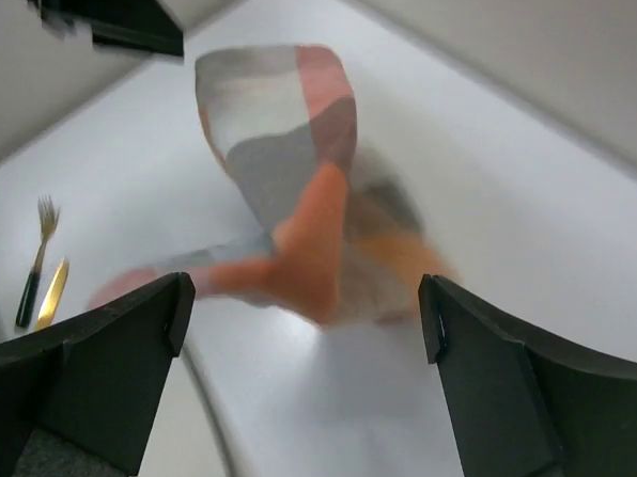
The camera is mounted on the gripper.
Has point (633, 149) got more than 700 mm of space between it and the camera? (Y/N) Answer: N
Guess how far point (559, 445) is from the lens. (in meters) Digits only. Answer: 0.067
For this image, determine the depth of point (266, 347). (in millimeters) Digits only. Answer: 445
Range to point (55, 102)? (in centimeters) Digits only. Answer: 71.2
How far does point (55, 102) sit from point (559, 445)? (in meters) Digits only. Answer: 0.854
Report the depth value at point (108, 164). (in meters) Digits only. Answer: 0.634
